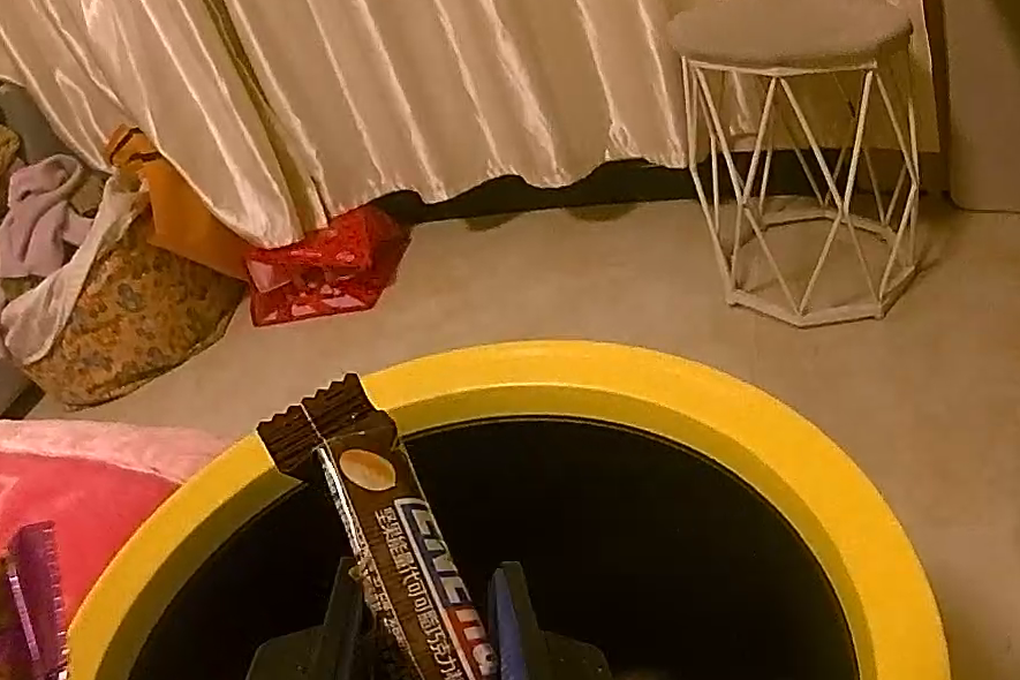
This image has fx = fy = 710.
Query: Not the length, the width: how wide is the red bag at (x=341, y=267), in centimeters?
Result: 18.9 centimeters.
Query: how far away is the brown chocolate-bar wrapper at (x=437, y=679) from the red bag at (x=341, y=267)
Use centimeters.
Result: 142.2 centimeters.
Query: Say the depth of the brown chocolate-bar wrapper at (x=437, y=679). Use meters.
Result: 0.103 meters.
